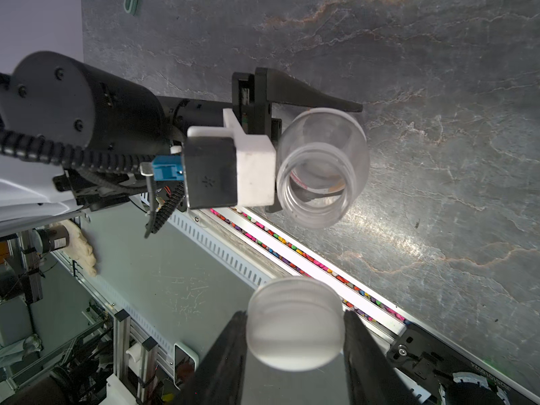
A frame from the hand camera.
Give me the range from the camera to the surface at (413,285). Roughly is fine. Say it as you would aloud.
Twenty-seven centimetres
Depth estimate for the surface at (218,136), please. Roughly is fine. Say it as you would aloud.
Thirteen centimetres
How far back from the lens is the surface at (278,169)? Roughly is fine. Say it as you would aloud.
Twelve centimetres
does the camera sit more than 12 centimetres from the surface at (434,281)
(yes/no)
Yes
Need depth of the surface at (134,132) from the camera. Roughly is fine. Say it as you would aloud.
Sixteen centimetres
